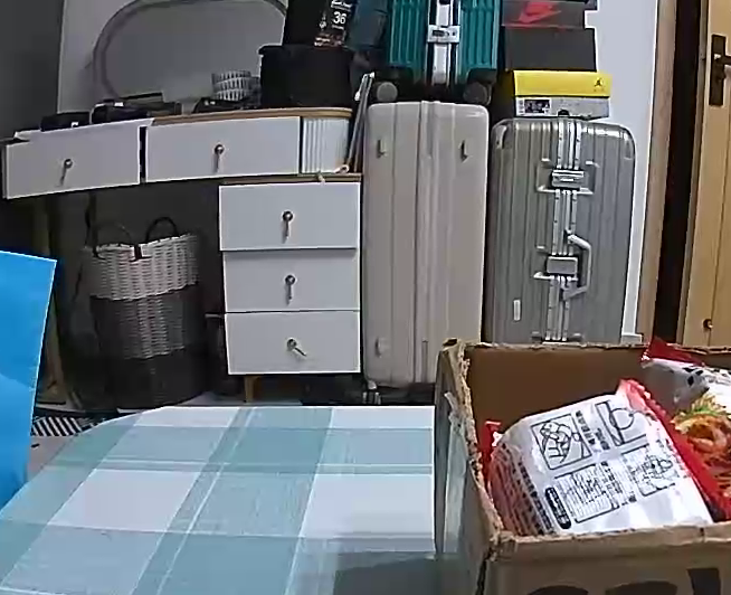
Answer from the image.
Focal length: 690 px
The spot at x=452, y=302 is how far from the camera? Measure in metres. 2.15
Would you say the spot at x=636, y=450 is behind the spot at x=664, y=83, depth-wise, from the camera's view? no
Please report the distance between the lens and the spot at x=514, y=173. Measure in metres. 2.05
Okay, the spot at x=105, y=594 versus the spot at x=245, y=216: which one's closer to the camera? spot at x=105, y=594
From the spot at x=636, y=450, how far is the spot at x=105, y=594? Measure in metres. 0.32
